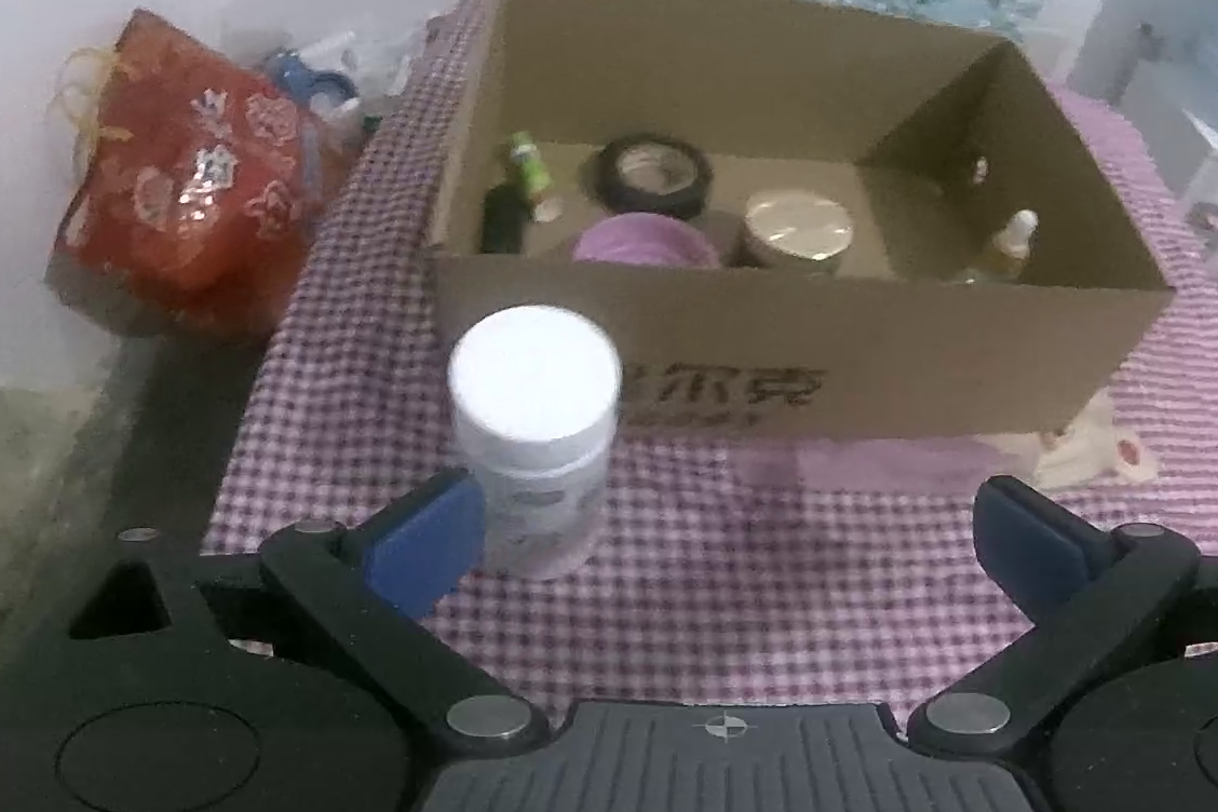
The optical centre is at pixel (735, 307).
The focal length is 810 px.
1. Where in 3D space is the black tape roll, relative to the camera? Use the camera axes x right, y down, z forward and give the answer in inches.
(-1.7, -2.6, 18.1)
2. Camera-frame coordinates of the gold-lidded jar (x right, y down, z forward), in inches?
(1.3, -1.2, 15.8)
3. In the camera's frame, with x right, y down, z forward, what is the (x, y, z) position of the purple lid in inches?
(-1.7, -1.0, 15.9)
